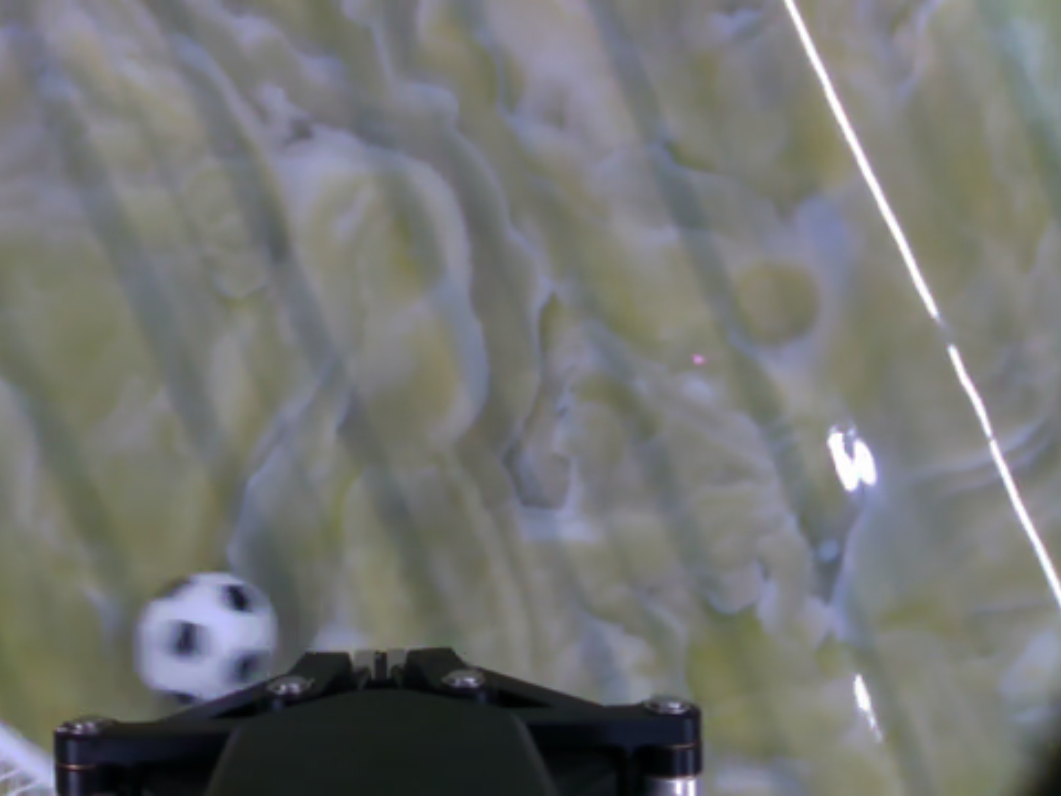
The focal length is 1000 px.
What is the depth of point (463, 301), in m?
0.296
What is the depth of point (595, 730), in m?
0.126
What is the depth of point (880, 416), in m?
0.312
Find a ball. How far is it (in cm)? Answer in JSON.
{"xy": [206, 633], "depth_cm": 28.2}
